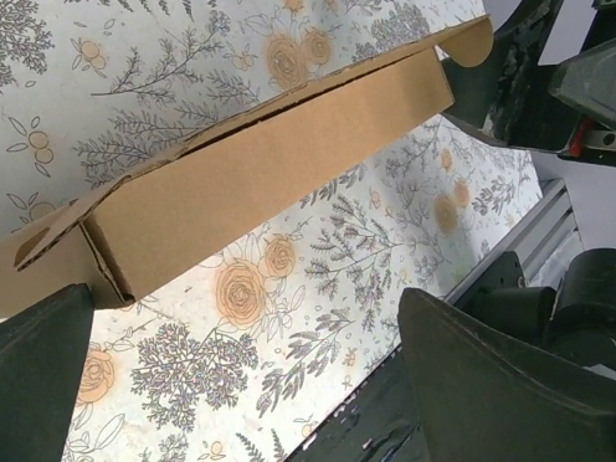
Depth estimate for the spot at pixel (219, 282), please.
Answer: 31.9 centimeters
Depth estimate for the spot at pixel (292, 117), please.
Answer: 18.4 centimeters
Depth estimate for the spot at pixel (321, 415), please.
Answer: 36.6 centimeters
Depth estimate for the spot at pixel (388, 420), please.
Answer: 41.2 centimeters
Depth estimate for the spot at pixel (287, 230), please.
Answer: 36.7 centimeters
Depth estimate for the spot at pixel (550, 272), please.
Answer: 66.7 centimeters
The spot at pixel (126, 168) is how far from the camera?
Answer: 28.3 centimeters
